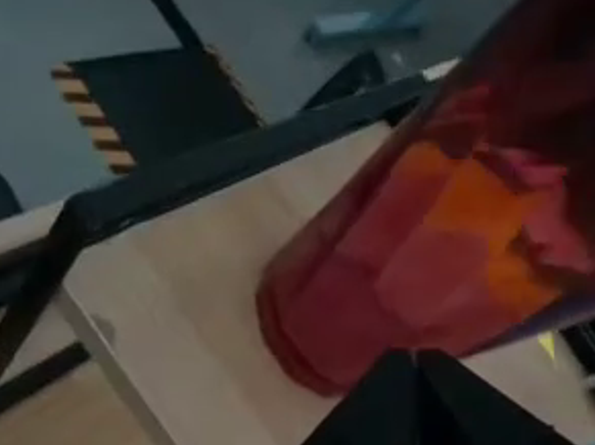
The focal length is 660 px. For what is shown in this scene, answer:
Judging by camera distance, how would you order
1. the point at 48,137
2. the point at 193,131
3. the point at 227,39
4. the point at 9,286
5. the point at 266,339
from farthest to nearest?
the point at 227,39 → the point at 193,131 → the point at 48,137 → the point at 9,286 → the point at 266,339

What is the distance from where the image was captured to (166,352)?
0.21 metres

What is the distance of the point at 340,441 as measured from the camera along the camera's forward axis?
7.1 centimetres

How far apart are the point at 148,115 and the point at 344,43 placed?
1.09 metres

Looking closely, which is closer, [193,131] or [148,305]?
[148,305]

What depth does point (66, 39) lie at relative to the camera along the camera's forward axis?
1878 mm

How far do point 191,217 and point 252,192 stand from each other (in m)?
0.03

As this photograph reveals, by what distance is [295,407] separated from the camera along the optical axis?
0.23m

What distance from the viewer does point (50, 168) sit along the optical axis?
1.63 m

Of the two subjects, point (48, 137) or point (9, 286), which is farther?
point (48, 137)

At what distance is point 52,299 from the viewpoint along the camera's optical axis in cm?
21.2

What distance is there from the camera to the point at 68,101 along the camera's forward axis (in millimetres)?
1780

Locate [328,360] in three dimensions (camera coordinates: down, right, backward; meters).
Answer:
(0.047, 0.011, -0.222)

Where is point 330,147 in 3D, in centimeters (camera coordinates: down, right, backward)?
(-3.3, 1.6, -30.2)

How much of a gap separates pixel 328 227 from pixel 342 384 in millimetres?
57

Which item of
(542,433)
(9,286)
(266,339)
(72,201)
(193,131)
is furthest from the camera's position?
(193,131)

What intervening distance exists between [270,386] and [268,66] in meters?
2.22

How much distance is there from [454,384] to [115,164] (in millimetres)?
1749

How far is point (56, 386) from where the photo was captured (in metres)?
0.34

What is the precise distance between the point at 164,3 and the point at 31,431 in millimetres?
2078

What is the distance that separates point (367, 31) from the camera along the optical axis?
8.843 feet

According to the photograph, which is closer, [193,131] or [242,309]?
[242,309]

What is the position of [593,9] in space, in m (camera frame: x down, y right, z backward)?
(-0.044, 0.062, -0.134)
